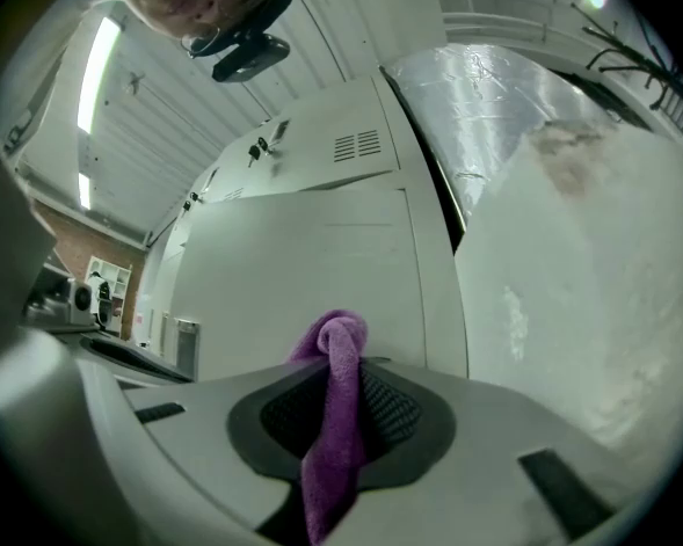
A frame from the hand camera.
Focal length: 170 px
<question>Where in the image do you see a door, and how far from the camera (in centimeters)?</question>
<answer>(320,267), 15 cm</answer>
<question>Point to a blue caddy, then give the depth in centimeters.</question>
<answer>not in view</answer>
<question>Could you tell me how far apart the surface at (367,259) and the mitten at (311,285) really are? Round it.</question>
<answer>not found</answer>
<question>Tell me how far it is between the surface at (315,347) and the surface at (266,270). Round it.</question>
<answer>8 cm</answer>
